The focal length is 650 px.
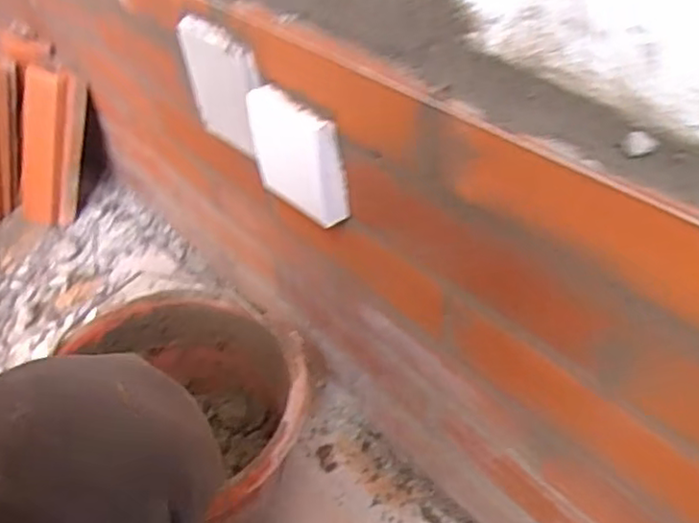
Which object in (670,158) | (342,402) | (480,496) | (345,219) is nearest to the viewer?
(670,158)

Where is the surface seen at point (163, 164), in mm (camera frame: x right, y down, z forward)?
(-252, -131, 897)

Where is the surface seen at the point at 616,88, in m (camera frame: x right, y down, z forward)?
(0.129, -0.083, 0.316)

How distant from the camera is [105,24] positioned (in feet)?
2.486

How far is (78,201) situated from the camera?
3.596 feet

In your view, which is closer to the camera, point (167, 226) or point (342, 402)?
point (342, 402)

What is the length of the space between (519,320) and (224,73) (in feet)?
1.040

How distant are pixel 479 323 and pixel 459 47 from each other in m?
0.177

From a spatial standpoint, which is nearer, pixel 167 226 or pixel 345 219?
pixel 345 219

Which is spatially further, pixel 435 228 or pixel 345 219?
pixel 345 219

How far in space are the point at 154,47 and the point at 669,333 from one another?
556 millimetres

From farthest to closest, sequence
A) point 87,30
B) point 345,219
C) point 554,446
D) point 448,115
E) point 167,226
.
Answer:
point 167,226
point 87,30
point 345,219
point 554,446
point 448,115

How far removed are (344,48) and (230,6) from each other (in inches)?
4.94

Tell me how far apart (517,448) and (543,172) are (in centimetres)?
25.7

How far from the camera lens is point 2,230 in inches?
41.61

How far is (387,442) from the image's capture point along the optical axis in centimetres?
68.0

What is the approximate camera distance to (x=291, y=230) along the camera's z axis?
61.3cm

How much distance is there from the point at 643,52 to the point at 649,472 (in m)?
0.235

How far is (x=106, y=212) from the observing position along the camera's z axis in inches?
41.31

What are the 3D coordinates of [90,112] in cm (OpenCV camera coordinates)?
(-39.0, -22.3, 100.3)

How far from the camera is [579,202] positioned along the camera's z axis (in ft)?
1.014

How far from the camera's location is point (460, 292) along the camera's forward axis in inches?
17.36

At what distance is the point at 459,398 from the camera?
522 millimetres
